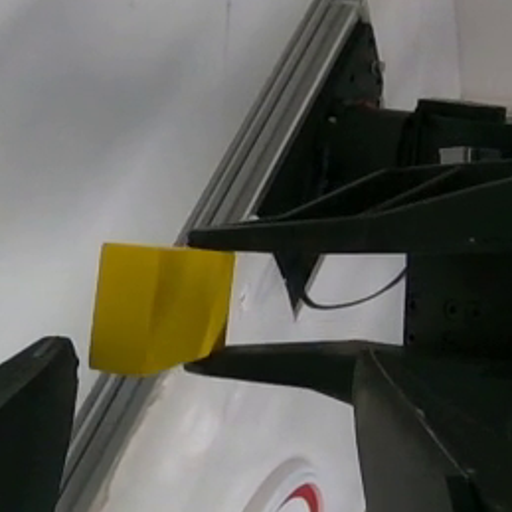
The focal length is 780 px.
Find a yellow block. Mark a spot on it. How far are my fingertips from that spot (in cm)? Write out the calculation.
Where the fingertips would meet: at (209, 361), depth ≈ 14.9 cm
Yellow block: at (165, 297), depth ≈ 15.0 cm
Ahead = object depth − fingertip depth = 15.0 − 14.9 = 0.1 cm
Right of the fingertips ≈ -0.9 cm
Down from the fingertips ≈ -1.2 cm
Straight-line distance = √(ahead² + right² + down²) = √(0.1² + (-0.9)² + (-1.2)²) = 1.5 cm
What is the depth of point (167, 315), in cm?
15.3
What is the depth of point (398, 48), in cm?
64.8
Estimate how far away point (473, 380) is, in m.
0.18
